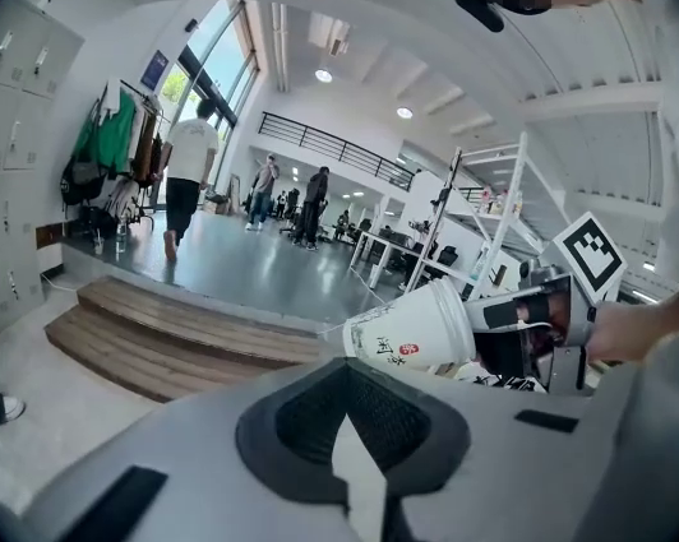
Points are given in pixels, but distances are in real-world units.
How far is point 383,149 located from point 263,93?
4.645 metres

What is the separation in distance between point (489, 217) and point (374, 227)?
593.4 centimetres

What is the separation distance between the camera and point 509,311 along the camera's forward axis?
0.129 metres

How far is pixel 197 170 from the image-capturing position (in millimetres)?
1449

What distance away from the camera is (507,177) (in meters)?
1.102

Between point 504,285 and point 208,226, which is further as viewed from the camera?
point 504,285

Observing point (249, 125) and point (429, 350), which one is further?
point (249, 125)

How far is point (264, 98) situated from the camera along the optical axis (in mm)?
4724

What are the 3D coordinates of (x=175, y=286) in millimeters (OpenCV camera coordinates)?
(-1206, 120, 1167)

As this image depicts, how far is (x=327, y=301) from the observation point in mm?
1930

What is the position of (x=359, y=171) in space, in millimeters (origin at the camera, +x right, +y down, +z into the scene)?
(730, -3692, 6603)

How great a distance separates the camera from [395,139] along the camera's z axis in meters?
6.420

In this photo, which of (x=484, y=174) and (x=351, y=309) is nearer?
(x=484, y=174)

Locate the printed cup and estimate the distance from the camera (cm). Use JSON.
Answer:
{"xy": [412, 330], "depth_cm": 14.1}

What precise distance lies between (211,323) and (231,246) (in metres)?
1.580

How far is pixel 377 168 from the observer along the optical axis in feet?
21.947

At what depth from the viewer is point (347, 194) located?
22.370ft

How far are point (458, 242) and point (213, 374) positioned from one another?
215.16 inches
